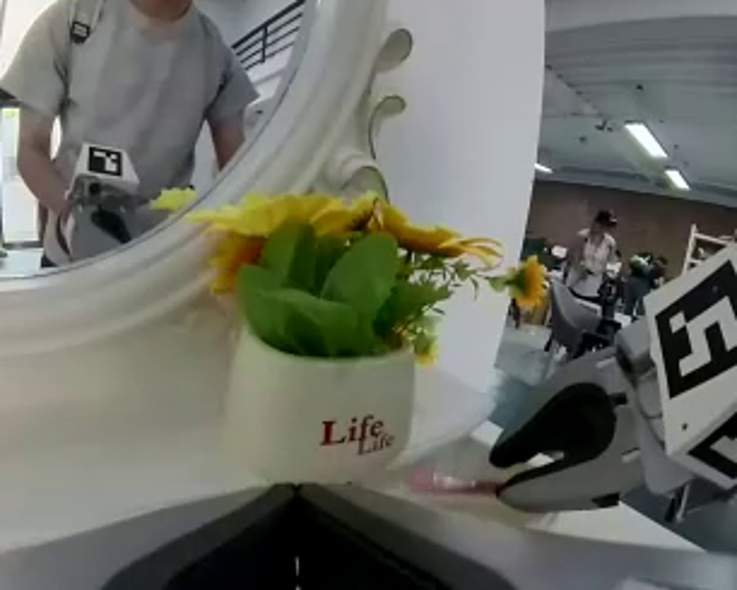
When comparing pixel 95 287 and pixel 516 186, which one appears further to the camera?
pixel 516 186

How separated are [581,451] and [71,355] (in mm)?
337

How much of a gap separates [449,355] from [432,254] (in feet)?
1.13

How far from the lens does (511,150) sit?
51.5 cm

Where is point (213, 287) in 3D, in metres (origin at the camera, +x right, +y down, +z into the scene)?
(-0.107, -0.006, 0.236)

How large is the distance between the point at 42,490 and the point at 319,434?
6.27 inches

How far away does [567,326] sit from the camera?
68.83 inches

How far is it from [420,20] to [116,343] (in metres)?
0.40

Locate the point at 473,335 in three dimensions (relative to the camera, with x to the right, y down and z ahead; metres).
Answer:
(0.163, 0.062, 0.564)

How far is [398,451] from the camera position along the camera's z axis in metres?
0.22

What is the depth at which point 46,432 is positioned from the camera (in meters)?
0.17

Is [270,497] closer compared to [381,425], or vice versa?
[270,497]

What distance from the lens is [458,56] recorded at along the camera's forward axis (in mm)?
374

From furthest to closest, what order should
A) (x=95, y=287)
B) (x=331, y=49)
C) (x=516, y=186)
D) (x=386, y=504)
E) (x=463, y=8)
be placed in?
(x=516, y=186)
(x=463, y=8)
(x=331, y=49)
(x=95, y=287)
(x=386, y=504)

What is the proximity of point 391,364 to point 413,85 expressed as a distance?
274mm

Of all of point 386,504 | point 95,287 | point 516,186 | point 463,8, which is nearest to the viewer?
point 386,504

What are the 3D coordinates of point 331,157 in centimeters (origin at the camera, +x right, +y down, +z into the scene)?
(-2.8, -11.1, 28.3)

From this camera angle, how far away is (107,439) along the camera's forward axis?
0.609ft

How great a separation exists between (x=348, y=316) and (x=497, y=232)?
0.43m

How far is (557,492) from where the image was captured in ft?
0.65

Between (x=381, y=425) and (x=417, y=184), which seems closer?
(x=381, y=425)

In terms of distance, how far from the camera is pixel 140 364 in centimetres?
23.0

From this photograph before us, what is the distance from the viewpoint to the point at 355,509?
0.286ft
